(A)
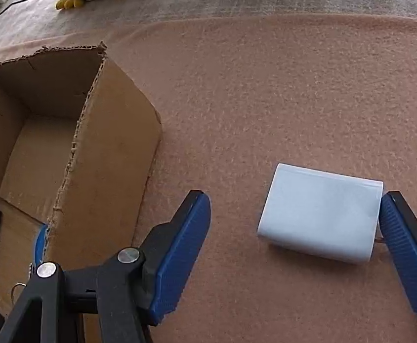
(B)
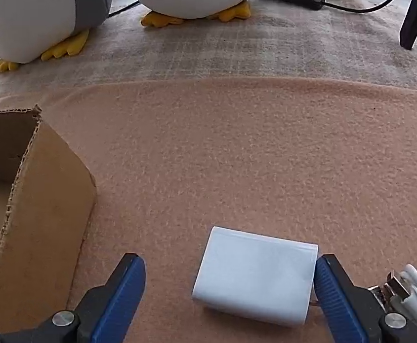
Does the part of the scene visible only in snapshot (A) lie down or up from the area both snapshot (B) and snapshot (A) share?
down
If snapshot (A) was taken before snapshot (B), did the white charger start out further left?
no
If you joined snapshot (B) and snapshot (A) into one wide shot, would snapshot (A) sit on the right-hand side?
no
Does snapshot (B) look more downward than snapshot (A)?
no
